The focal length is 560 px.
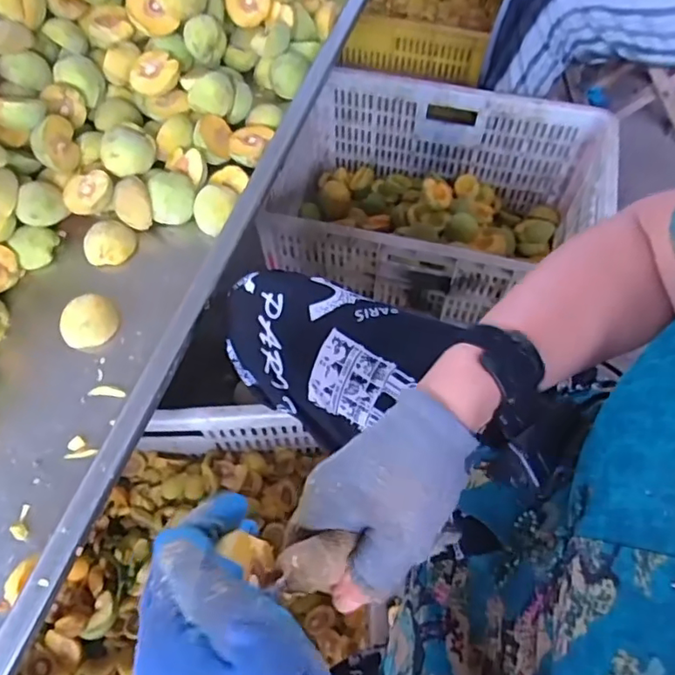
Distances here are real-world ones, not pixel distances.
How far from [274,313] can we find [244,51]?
467 millimetres

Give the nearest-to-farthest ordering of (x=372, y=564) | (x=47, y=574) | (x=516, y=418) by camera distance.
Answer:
(x=372, y=564)
(x=516, y=418)
(x=47, y=574)

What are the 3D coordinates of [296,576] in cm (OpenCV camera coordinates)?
(-2.0, 11.7, 27.3)

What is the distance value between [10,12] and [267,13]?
1.029 feet

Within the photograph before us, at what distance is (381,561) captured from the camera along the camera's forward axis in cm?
27.9

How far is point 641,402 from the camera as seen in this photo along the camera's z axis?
0.281 metres

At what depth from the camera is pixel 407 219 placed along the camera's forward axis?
1006 millimetres

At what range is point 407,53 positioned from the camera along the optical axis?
1118 mm

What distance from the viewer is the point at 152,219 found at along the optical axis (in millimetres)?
637

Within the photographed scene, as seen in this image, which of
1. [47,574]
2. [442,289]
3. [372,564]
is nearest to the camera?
[372,564]

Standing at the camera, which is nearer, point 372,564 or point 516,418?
point 372,564

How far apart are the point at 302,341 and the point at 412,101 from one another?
25.85 inches

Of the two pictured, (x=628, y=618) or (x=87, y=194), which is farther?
(x=87, y=194)

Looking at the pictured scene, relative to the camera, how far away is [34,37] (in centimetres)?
66.8

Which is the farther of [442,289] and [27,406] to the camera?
[442,289]

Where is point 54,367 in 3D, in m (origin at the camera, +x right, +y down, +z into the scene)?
(-0.293, 0.031, 0.576)

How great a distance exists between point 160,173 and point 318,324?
0.946 feet

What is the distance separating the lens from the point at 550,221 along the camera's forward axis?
1.050 metres

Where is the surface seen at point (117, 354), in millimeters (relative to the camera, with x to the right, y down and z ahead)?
(-225, 17, 569)

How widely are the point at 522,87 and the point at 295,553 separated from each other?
35.63 inches

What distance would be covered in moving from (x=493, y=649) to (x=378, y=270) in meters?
0.630

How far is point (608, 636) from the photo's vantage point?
243mm

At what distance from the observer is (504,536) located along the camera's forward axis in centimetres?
34.9
